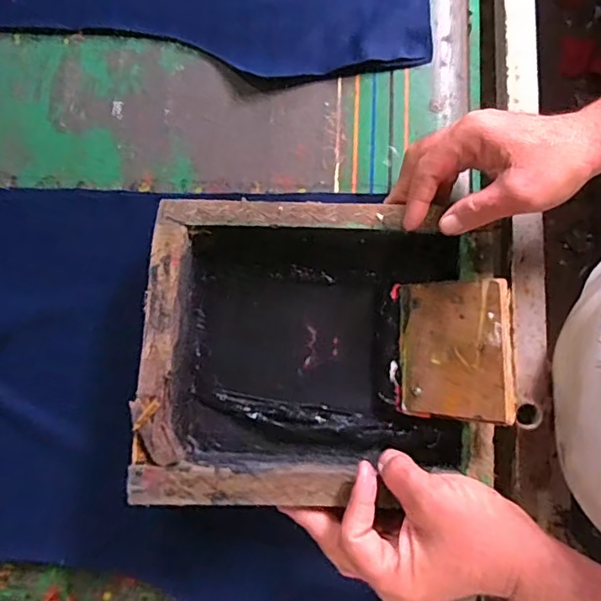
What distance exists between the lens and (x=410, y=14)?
47.9cm

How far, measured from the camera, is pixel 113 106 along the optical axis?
0.527m

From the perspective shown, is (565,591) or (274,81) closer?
(565,591)

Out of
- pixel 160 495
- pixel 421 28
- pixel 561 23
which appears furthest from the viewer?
pixel 561 23

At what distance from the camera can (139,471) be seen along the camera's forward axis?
435 mm

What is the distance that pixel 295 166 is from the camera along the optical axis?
19.47 inches

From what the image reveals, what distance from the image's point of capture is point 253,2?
504 millimetres

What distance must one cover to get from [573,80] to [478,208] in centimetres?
126.9

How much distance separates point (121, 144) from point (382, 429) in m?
0.352

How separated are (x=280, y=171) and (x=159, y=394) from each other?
0.703ft

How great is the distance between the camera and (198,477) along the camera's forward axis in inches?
16.95

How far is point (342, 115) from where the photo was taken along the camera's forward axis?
1.612ft

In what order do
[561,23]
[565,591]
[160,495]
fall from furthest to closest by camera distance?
[561,23] > [160,495] > [565,591]

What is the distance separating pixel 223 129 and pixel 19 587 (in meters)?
0.419

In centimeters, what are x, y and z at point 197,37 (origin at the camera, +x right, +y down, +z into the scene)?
(-9.7, -25.4, 51.2)

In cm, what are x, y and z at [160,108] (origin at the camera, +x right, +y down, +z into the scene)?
(-13.1, -18.5, 51.9)

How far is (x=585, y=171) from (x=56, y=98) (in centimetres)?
48.1

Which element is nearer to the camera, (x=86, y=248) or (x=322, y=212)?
(x=322, y=212)

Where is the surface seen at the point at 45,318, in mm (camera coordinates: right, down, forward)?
(-219, 11, 517)

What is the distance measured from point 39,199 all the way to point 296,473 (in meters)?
0.340

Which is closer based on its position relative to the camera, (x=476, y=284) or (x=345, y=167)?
(x=476, y=284)

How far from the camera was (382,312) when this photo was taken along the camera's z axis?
462 mm

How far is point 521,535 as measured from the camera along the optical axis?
359 mm
